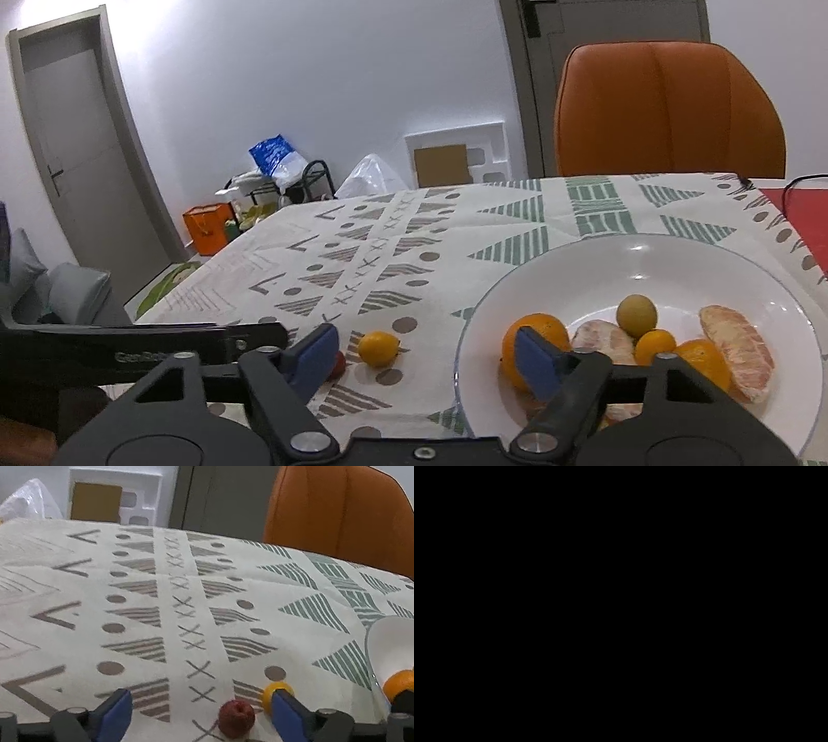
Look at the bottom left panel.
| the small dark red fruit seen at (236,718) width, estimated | 2.4 cm |
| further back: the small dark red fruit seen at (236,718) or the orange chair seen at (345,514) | the orange chair |
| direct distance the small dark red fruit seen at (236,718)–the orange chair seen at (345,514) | 70.7 cm |
